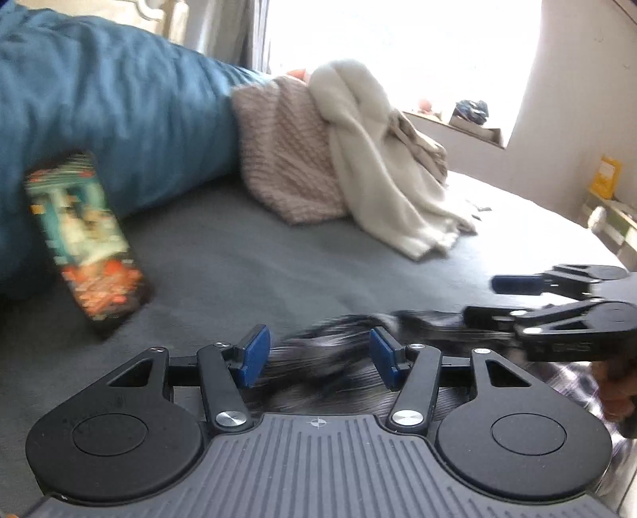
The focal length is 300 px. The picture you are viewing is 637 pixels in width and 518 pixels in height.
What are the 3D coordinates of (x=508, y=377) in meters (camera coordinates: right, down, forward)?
(0.058, 0.036, 0.073)

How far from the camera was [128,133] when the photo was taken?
24.2cm

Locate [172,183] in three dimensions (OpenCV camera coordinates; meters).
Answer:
(-0.184, -0.096, 0.332)

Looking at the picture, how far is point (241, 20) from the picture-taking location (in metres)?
1.041

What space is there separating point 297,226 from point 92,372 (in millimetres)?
298

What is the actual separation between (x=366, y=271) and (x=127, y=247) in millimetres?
258

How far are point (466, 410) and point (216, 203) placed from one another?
0.400 metres

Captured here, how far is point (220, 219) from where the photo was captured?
1.210 feet

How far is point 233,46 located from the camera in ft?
3.662

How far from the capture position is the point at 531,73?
1.111 m

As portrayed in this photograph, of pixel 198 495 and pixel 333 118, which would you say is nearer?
pixel 198 495

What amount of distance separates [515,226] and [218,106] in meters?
0.693

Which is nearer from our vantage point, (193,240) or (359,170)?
(193,240)

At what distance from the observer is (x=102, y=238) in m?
0.209

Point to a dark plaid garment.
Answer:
[342,327]

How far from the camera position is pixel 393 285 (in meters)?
0.330

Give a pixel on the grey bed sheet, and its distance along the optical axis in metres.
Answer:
[239,259], 0.311 metres

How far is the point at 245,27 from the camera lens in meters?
1.063
